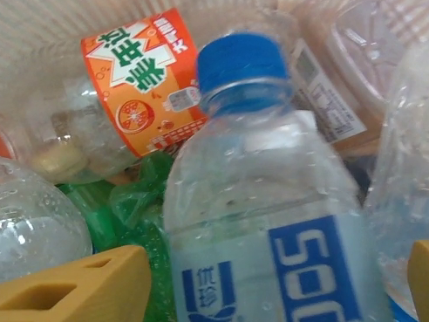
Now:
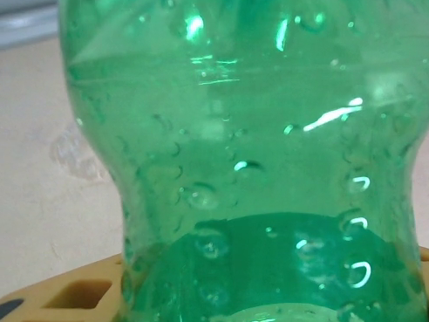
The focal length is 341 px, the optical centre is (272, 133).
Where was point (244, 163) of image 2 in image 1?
out of view
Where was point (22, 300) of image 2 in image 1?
on the gripper
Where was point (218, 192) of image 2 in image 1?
out of view
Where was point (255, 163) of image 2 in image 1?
out of view
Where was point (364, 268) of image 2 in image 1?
out of view
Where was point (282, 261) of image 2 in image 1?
out of view
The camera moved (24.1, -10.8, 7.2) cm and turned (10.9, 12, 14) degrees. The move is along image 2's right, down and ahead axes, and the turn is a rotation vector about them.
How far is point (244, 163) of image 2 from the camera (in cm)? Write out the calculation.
Match in image 1: out of view, so can't triangulate
Depth ≈ 4.5 cm
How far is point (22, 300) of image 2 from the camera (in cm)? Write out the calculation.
Match in image 1: it moves with the camera, so can't triangulate
Depth ≈ 6.5 cm
